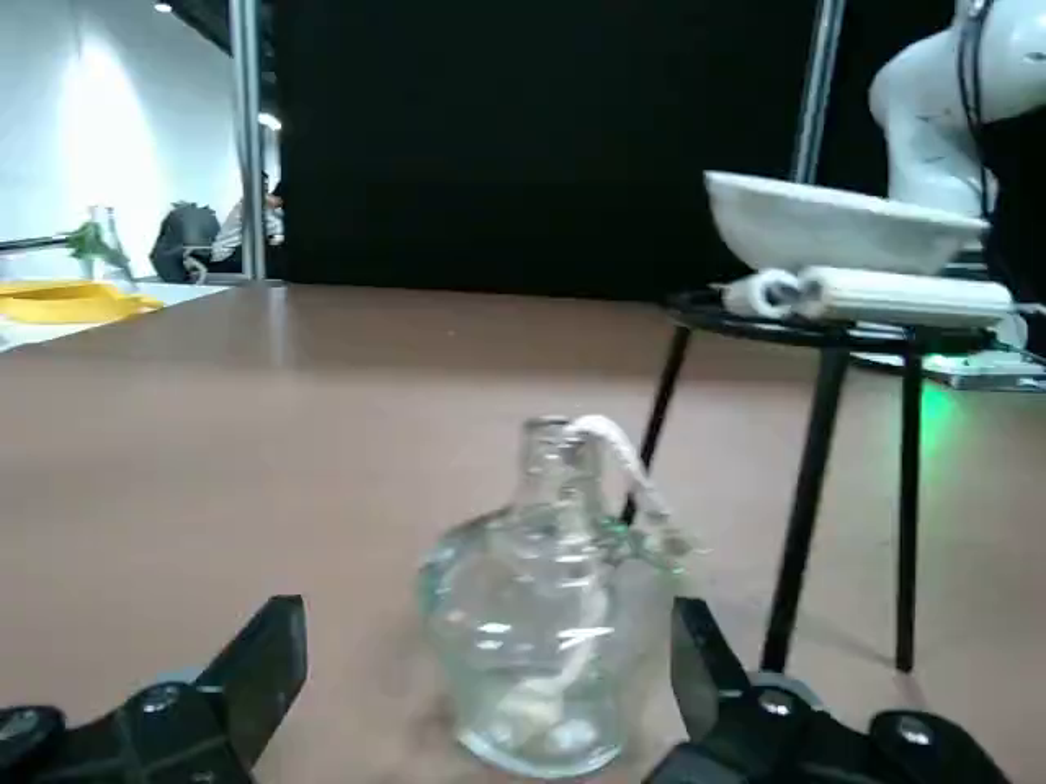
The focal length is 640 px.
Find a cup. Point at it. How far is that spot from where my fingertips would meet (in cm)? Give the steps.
Where the fingertips would meet: at (492, 606), depth ≈ 15.6 cm
Cup: at (834, 221), depth ≈ 13.1 cm
Ahead = object depth - fingertip depth = 13.1 - 15.6 = -2.5 cm
Right of the fingertips ≈ 7.2 cm
Down from the fingertips ≈ -8.8 cm
Total distance = √(ahead² + right² + down²) = √((-2.5)² + 7.2² + (-8.8)²) = 11.6 cm
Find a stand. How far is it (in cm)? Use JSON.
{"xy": [813, 428], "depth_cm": 15.5}
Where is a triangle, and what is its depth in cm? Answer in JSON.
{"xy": [867, 293], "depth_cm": 13.4}
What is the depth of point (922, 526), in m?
0.35
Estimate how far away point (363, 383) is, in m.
0.57
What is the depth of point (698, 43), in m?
1.26
